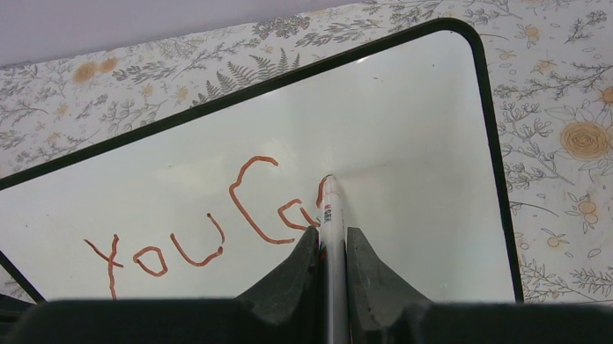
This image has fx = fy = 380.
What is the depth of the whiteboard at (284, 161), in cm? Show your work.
True size ≈ 24.2 cm
Edge pixels: (54, 161), (499, 161)
Size in the image = 499 - 54 = 445 px
Depth = focal length * true size / size in the image = 380 * 24.2 / 445 = 20.7 cm
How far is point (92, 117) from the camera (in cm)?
51.3
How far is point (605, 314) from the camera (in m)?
0.03
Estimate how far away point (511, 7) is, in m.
0.42
